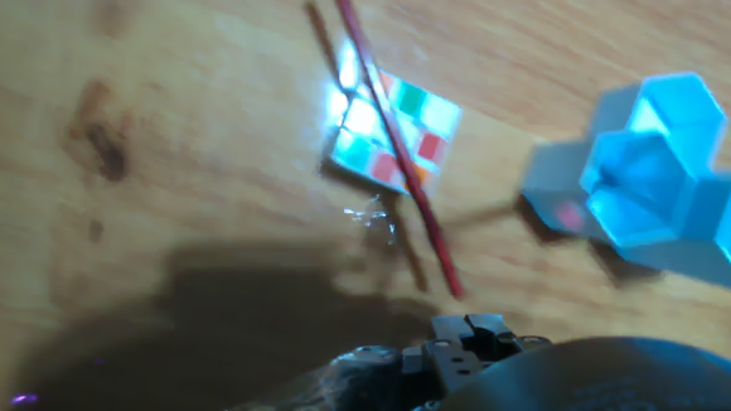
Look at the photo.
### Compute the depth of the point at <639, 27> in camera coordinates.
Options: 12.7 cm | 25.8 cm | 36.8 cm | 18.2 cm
36.8 cm

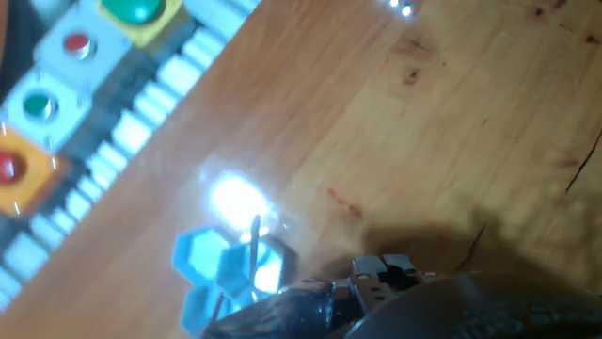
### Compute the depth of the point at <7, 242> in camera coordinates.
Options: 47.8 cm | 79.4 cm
47.8 cm

